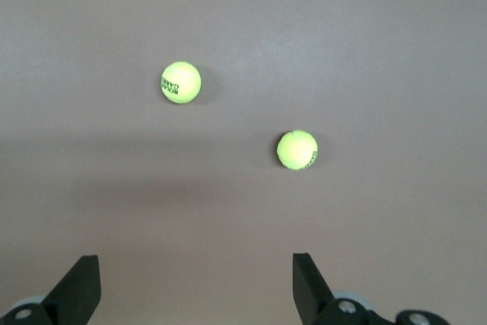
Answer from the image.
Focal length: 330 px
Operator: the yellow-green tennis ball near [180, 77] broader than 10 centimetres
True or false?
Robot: false
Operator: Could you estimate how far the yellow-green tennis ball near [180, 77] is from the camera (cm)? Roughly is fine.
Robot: roughly 53 centimetres
